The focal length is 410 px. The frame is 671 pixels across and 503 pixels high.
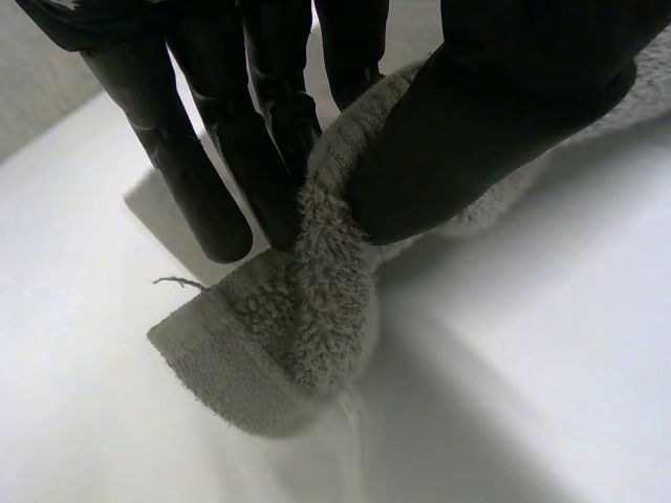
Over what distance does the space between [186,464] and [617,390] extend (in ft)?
0.813

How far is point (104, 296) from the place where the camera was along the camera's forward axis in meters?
0.358

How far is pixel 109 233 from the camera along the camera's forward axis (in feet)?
1.361

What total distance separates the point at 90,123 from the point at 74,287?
326 mm

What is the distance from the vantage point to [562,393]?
203 mm

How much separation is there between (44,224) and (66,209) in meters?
0.030

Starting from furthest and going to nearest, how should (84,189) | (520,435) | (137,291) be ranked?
(84,189) → (137,291) → (520,435)

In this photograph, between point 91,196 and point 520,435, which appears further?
point 91,196

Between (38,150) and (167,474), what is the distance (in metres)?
0.557

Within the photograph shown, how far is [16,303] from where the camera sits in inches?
15.26

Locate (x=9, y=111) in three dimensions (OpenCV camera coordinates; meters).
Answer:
(-0.473, -0.208, 0.591)

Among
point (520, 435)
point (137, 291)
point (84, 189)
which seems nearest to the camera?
point (520, 435)

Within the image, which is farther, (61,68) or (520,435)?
(61,68)

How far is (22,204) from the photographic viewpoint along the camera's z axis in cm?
51.6

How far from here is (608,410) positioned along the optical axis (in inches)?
7.68

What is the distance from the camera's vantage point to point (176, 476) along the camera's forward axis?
25.4 cm

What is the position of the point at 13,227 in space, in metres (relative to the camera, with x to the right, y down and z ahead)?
(-0.389, -0.033, 0.490)

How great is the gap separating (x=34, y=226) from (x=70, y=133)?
0.615 ft

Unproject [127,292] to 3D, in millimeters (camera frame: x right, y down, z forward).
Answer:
(-180, 33, 352)

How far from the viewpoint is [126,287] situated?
35.6 centimetres

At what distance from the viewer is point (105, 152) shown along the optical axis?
523 mm

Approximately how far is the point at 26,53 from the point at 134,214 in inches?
14.16

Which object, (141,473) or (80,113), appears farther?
(80,113)
